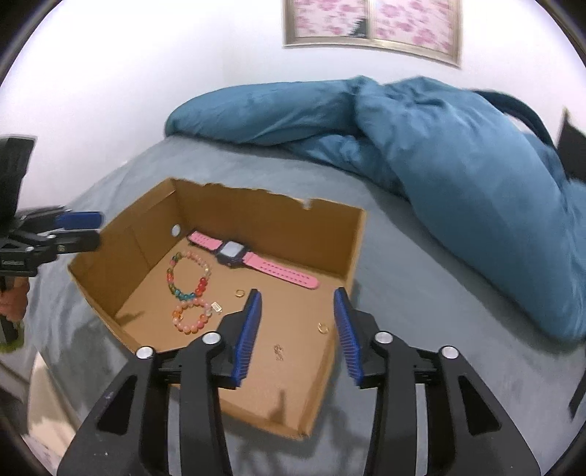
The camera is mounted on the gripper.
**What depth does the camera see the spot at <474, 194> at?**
22.3 cm

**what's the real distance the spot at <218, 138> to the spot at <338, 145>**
40.9 cm

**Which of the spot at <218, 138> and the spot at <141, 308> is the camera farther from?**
the spot at <218, 138>

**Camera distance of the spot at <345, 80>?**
47.2 cm

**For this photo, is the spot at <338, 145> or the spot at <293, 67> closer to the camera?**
the spot at <338, 145>

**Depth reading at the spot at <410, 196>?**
35.1 cm

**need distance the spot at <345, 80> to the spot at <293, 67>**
139.3 cm

